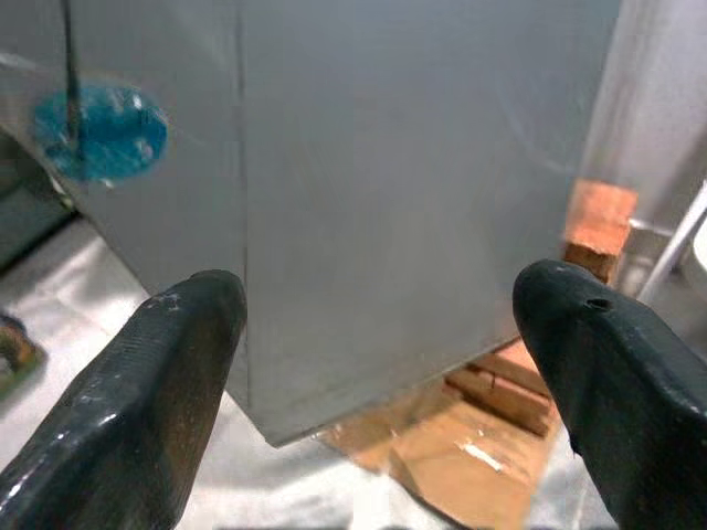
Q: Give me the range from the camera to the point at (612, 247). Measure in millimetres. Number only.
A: 817
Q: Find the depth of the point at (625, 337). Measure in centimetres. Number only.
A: 6.7
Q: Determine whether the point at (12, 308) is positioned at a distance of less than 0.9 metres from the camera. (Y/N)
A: N
